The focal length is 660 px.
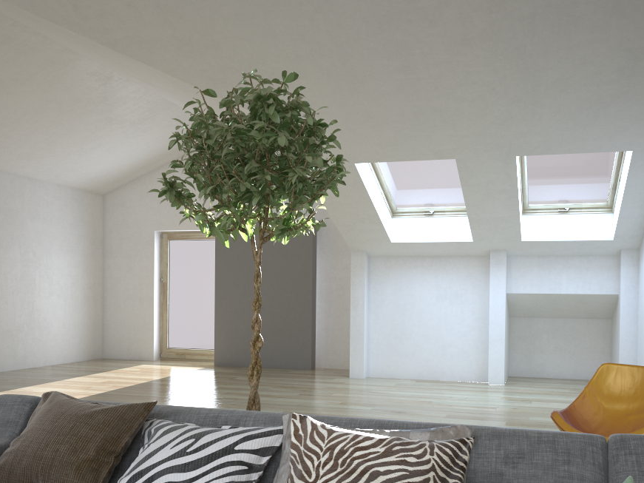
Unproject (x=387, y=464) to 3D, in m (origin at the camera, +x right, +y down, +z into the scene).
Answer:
(0.18, 0.60, 1.73)

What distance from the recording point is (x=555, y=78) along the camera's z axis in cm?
535

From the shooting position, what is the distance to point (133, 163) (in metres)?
10.7

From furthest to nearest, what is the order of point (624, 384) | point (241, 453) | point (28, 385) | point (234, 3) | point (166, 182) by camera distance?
point (28, 385), point (234, 3), point (624, 384), point (166, 182), point (241, 453)

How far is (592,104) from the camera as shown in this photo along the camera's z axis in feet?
18.3

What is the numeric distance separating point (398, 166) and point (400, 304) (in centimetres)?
210

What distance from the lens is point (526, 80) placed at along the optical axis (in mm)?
5424

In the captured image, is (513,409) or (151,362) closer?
(513,409)

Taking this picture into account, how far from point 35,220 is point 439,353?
20.3ft

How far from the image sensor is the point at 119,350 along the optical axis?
11.2 meters

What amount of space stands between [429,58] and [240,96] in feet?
10.1

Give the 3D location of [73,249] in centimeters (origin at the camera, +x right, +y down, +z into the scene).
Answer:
(-393, 15, 1071)

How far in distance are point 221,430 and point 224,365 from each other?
8.20 metres

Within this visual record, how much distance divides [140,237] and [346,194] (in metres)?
4.94

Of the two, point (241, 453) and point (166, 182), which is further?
point (166, 182)

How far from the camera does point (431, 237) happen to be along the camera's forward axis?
8322mm

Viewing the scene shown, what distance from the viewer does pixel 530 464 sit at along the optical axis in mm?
1913

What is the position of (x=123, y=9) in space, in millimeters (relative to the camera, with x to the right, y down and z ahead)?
(-1538, -1790, 5423)

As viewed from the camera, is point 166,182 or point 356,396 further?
point 356,396

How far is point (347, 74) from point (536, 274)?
13.1ft

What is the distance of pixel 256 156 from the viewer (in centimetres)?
253

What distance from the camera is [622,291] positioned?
304 inches

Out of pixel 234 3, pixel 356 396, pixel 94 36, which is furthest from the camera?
pixel 356 396
